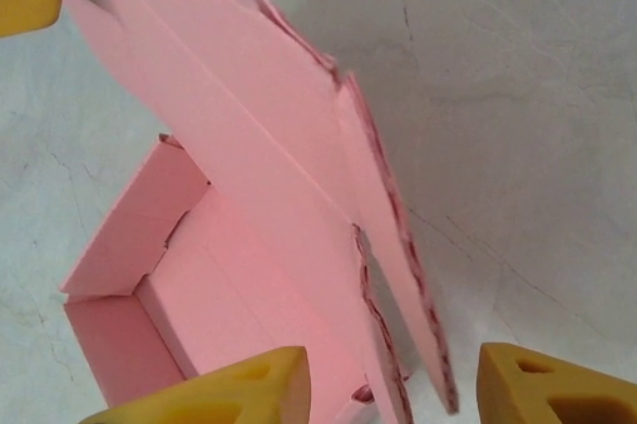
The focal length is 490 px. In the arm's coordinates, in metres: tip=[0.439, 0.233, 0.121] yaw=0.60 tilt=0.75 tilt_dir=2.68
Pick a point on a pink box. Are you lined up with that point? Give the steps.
Pink box: at (227, 257)
Going straight down, the gripper lands at: (506, 322)
Error right in the picture ≈ -0.142 m
Error up in the picture ≈ 0.028 m
Picture right, in the arm's axes = (cos(yaw), sin(yaw)) = (cos(0.60), sin(0.60)) = (0.825, 0.565)
Picture up, in the arm's axes = (-sin(yaw), cos(yaw)) = (-0.565, 0.825)
Move = error right × picture right + error up × picture up = -0.142 × (0.825, 0.565) + 0.028 × (-0.565, 0.825) = (-0.133, -0.057) m
Target = tip + move = (0.439, 0.233) + (-0.133, -0.057) = (0.306, 0.176) m
Distance to move = √((-0.133)² + (-0.057)²) = 0.145 m
Lined up (within 0.02 m)? 0.145 ≥ 0.02, so no
